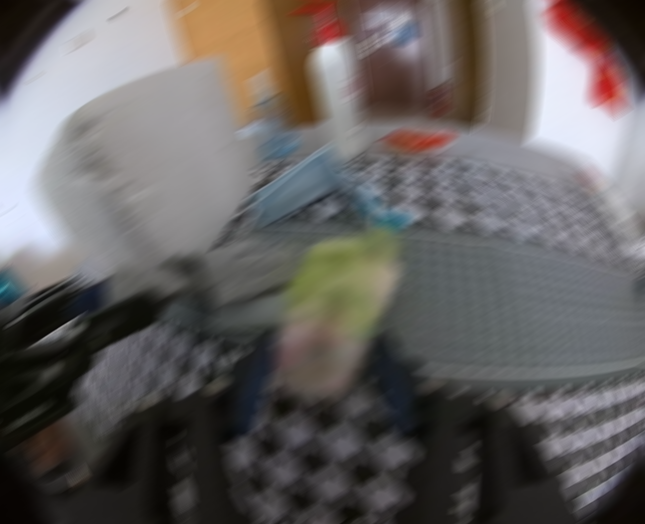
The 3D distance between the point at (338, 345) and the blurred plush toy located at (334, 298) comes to 0.8in.
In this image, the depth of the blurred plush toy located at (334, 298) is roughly 3.9in.
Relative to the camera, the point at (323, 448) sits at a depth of 3.8in.
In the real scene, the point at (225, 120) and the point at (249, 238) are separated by 4.7in, point to point.
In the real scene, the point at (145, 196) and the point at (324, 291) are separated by 5.2in, point to point.
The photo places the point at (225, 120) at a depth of 7.4in.
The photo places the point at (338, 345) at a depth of 3.7in.
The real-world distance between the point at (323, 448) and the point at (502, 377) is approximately 4.0in.
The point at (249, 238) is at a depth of 8.3in.
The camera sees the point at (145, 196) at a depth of 4.9in.
